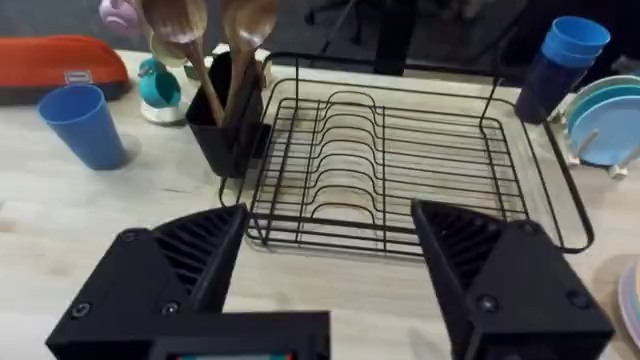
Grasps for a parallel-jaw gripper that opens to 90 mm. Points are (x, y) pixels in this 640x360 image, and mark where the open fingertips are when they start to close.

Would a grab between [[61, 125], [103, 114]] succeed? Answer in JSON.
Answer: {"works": false, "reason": "too_narrow"}

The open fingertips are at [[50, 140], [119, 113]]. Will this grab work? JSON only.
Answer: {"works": true}

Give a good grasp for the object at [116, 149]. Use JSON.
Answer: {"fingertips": [[46, 135], [116, 106]]}

